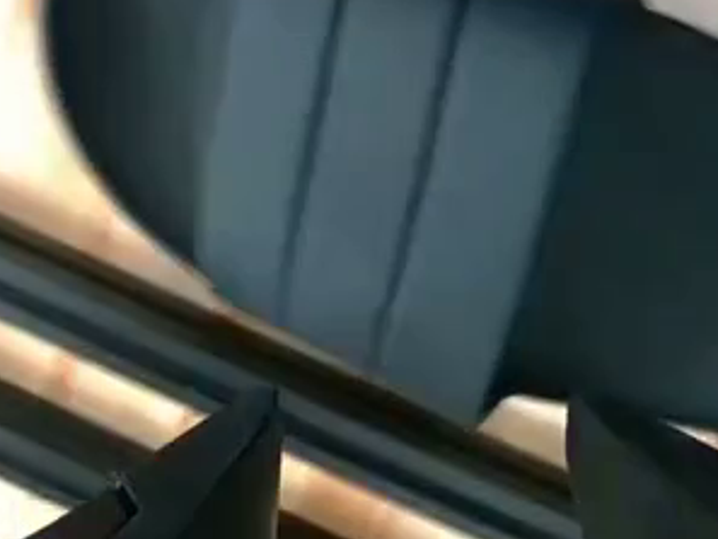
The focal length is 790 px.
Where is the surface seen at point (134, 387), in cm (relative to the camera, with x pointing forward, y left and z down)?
(23.1, 6.6, 3.5)

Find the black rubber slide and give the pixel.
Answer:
(545, 228)

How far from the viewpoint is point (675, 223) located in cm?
18.1

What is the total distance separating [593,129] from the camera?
177 mm

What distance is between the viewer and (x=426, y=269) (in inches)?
6.42

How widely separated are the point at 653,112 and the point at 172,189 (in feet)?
0.393

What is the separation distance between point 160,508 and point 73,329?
16.5 cm

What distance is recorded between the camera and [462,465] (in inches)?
8.18

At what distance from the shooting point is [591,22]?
14.2 cm

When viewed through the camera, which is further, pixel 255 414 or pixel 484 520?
pixel 484 520

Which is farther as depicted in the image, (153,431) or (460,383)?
(153,431)

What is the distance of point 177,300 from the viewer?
22.3cm

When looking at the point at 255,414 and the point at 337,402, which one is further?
the point at 337,402

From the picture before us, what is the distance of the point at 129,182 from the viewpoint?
21.0 centimetres

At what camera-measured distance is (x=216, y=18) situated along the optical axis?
0.610ft

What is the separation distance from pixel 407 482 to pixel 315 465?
0.026 meters

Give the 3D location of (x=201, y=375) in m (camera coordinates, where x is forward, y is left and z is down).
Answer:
(0.216, 0.043, 0.030)

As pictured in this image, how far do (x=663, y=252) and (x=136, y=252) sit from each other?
0.459 feet
